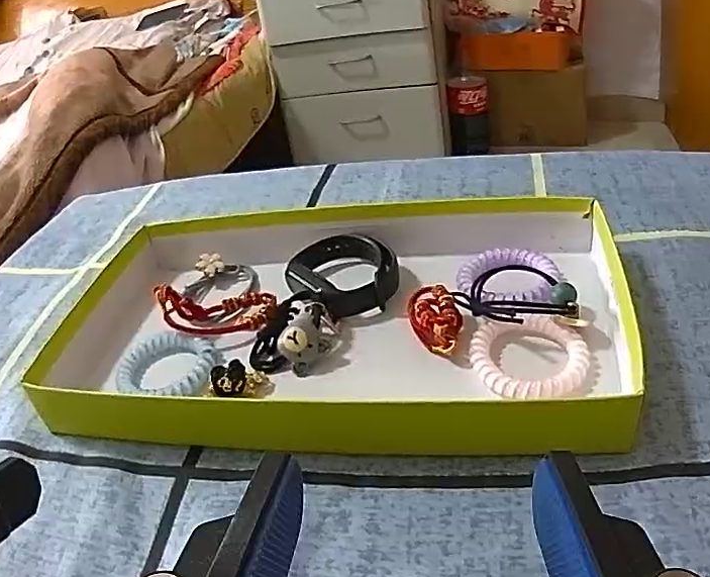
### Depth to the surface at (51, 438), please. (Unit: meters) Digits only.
0.282

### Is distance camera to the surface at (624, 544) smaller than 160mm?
yes

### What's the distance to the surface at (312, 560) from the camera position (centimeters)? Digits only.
20.8

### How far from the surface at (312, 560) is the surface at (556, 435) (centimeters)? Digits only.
10.1

